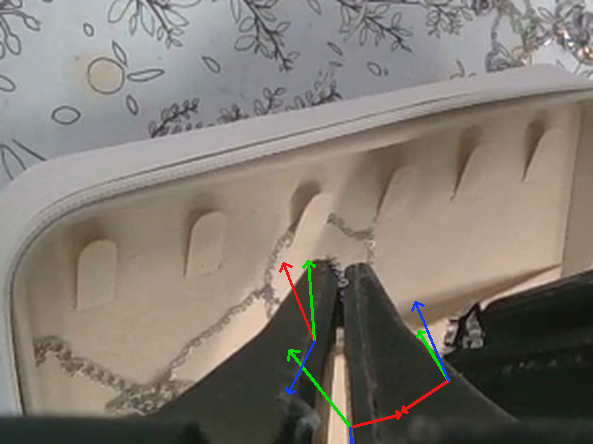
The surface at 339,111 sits 16.9 centimeters from the camera.
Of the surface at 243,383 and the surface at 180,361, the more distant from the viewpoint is the surface at 180,361.
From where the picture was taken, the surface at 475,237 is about 20.9 centimeters away.
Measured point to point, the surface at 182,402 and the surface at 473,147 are 12.4 centimeters apart.
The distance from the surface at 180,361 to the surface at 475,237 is 8.3 centimeters.
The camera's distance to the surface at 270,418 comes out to 8.0 centimeters.
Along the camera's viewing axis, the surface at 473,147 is 19.2 centimeters out.
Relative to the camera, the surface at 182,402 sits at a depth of 8.9 centimeters.
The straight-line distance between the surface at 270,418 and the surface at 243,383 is 1.2 centimeters.
